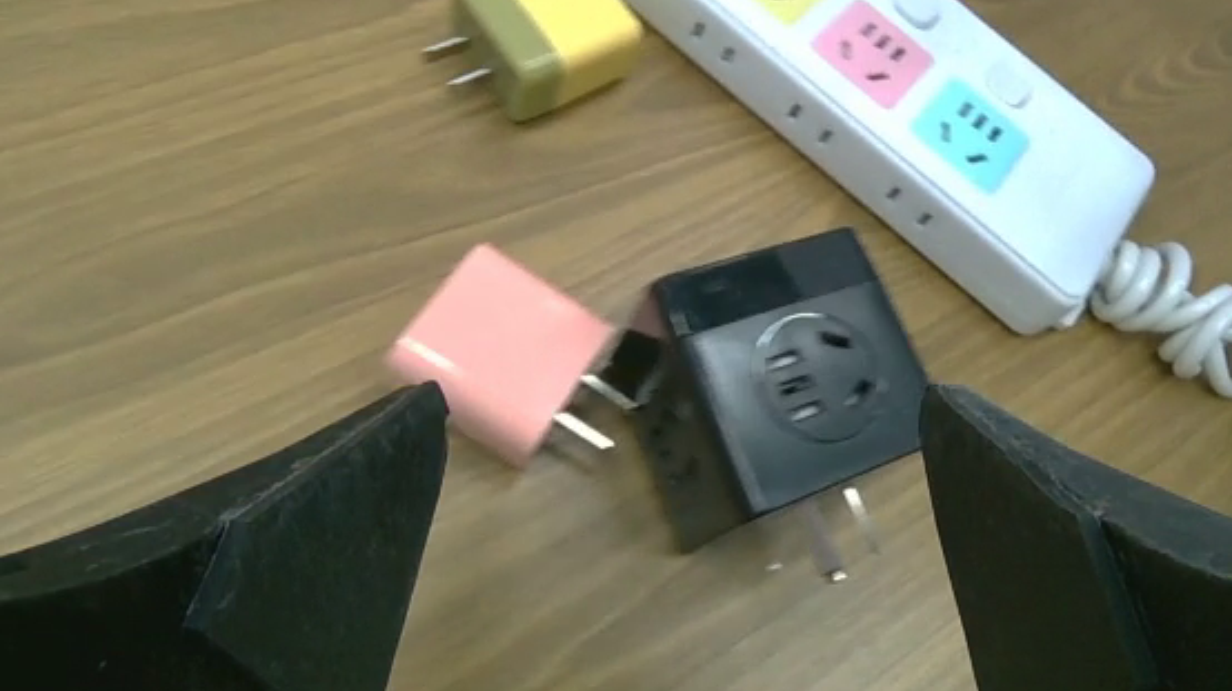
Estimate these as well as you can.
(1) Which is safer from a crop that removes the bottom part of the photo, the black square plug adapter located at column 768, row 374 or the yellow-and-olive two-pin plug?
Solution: the yellow-and-olive two-pin plug
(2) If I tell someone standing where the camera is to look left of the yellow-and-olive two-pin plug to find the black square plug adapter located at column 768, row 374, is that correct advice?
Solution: no
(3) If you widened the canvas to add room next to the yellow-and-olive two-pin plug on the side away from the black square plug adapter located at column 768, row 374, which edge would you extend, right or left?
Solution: left
